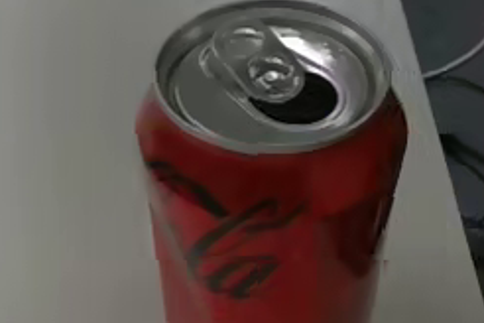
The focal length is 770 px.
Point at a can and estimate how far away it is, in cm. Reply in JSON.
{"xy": [274, 170], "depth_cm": 16.5}
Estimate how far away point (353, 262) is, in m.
0.192
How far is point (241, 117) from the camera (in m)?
0.172
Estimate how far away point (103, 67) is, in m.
0.382
